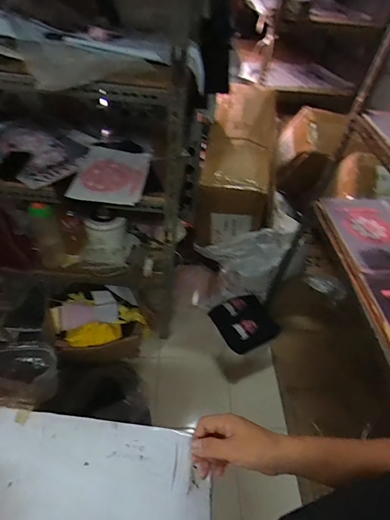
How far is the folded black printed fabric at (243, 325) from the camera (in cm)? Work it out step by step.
Opposite edges: (228, 299), (259, 346)
Physical size: about 24.5 cm
Size in pixels = sqrt((259 - 228)^2 + (346 - 299)^2) = 56 px
Focal length: about 350 px
Depth = focal length * physical size / size in pixels = 350 * 24.5 / 56 = 153.1 cm
